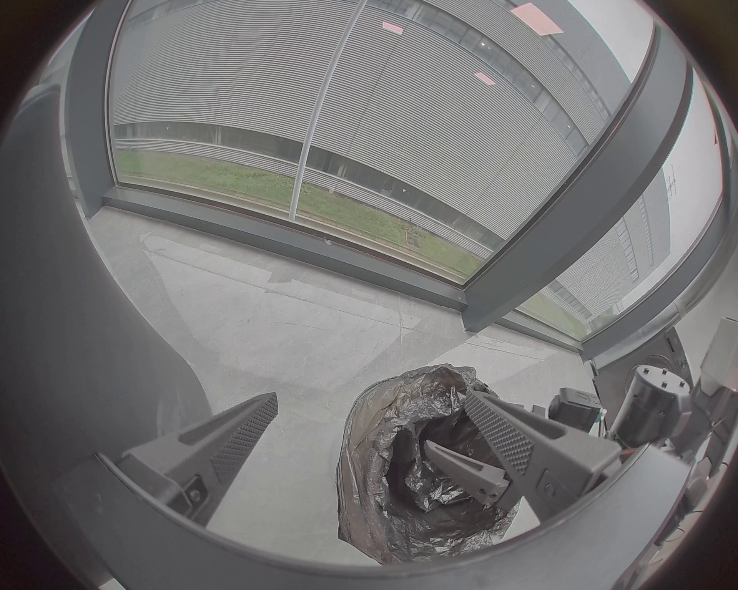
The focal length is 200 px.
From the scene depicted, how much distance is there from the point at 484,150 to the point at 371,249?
1.354ft

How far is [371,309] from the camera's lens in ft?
1.81

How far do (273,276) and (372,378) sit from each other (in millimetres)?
353

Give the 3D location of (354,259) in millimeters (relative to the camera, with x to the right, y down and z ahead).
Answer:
(-41, -106, 576)

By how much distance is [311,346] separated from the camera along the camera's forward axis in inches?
16.71

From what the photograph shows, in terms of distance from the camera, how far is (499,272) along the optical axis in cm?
57.5

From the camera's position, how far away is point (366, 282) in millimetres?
601

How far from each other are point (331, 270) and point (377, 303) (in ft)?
0.53

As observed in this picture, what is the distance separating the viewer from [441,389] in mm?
196

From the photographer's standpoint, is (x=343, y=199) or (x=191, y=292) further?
(x=343, y=199)

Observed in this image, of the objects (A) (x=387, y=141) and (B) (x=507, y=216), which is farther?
(B) (x=507, y=216)

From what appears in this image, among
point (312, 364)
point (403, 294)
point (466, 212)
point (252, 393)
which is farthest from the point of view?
point (403, 294)

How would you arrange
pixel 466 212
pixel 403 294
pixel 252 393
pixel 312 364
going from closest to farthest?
pixel 252 393, pixel 312 364, pixel 466 212, pixel 403 294

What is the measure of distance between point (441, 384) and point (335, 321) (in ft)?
1.09

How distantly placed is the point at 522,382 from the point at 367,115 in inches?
39.05

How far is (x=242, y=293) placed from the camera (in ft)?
1.39

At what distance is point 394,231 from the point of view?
56.3cm

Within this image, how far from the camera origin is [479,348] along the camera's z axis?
63.7 centimetres

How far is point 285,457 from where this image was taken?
278 mm

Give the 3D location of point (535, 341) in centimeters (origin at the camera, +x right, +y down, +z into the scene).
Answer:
(87.3, 23.8, 84.8)

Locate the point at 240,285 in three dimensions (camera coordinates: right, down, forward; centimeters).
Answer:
(-31.0, -2.5, 43.3)

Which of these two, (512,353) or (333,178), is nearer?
(333,178)

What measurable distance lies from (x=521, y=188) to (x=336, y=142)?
1.597ft
